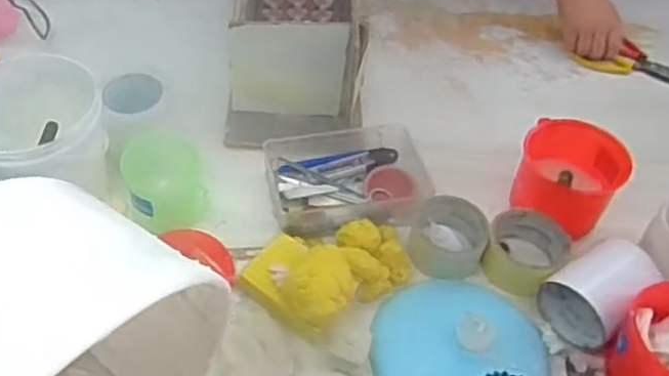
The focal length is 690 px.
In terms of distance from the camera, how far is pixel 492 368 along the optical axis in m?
0.790

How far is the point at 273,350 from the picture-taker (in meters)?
0.764

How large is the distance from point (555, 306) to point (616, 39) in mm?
511

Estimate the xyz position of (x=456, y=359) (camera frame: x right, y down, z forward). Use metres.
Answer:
(0.126, 0.183, 0.796)

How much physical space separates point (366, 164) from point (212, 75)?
0.287 m

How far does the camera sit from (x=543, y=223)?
0.880 meters

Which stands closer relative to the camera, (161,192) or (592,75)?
(161,192)

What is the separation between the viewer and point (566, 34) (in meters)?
1.165

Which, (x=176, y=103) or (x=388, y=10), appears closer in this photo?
(x=176, y=103)

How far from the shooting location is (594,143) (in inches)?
35.59

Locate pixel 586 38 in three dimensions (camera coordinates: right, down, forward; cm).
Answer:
(39.0, -23.9, 115.2)

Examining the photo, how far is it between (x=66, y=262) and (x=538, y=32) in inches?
41.78

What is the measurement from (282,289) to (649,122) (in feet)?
1.996

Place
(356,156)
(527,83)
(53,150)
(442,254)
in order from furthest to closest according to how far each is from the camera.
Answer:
(527,83) > (356,156) > (442,254) > (53,150)

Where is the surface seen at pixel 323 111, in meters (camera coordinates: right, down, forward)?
(-0.019, -0.114, 1.026)

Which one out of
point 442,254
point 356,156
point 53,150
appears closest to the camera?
point 53,150

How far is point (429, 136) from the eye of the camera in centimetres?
105.8

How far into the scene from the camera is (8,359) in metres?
0.241

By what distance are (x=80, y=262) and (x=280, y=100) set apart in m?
0.749

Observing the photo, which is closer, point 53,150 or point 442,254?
point 53,150

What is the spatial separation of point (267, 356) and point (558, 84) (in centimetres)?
66.8

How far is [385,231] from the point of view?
0.888 meters

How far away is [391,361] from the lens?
2.629ft
